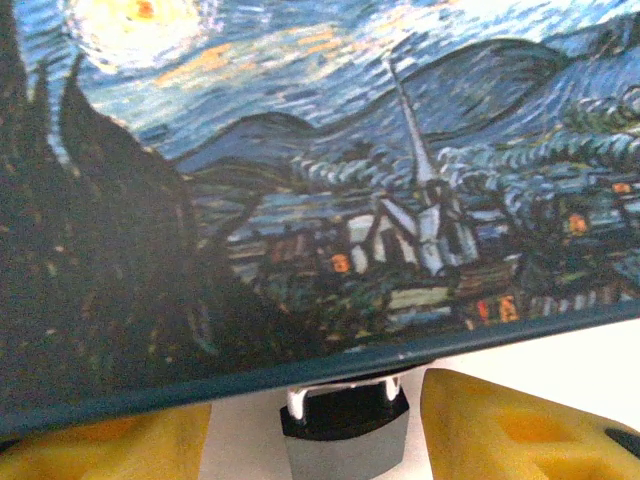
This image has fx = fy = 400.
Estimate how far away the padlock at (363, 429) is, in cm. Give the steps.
Physical span ≈ 2.7 cm
Edges: (285, 441), (407, 423)
Span in the image = √((407 − 285)² + (441 − 423)²) = 123 px
Distance = focal length × physical span / span in the image = 400 × 2.7 / 123 = 8.8 cm
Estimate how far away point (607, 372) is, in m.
0.127
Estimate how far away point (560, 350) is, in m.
0.128
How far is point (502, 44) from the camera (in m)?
0.064
